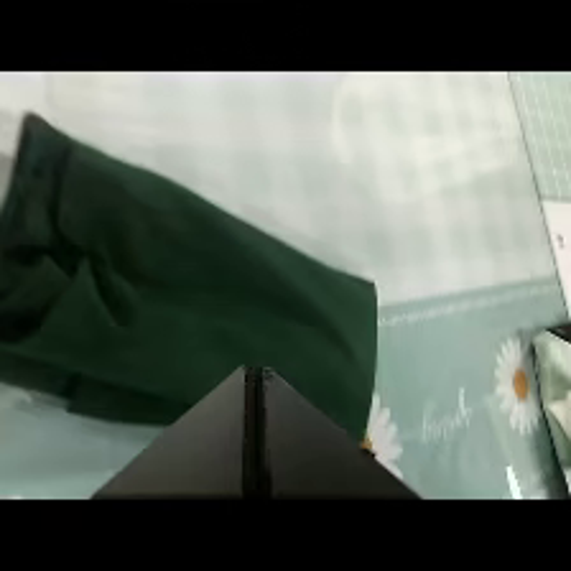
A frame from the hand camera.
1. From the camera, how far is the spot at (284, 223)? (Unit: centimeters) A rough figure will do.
I'd estimate 54 cm.
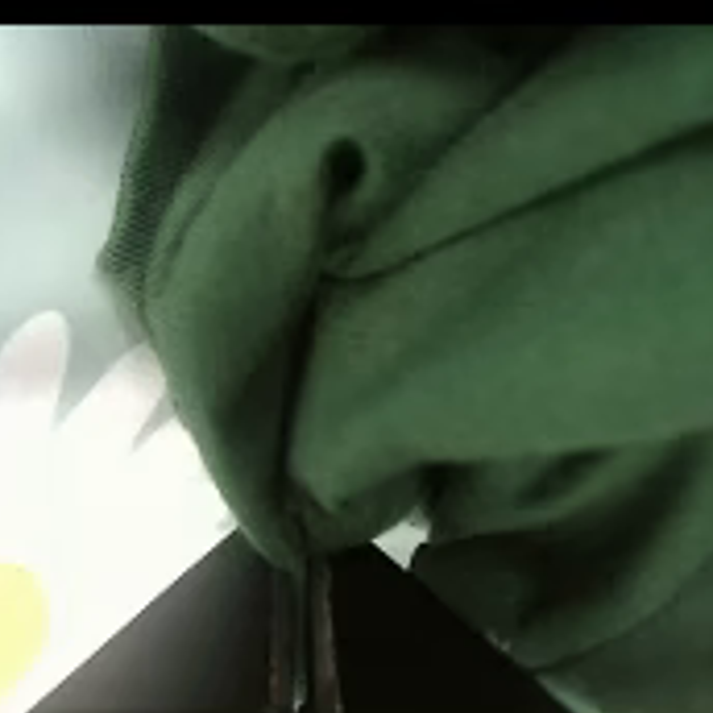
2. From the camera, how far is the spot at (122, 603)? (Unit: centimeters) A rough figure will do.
I'd estimate 18 cm.
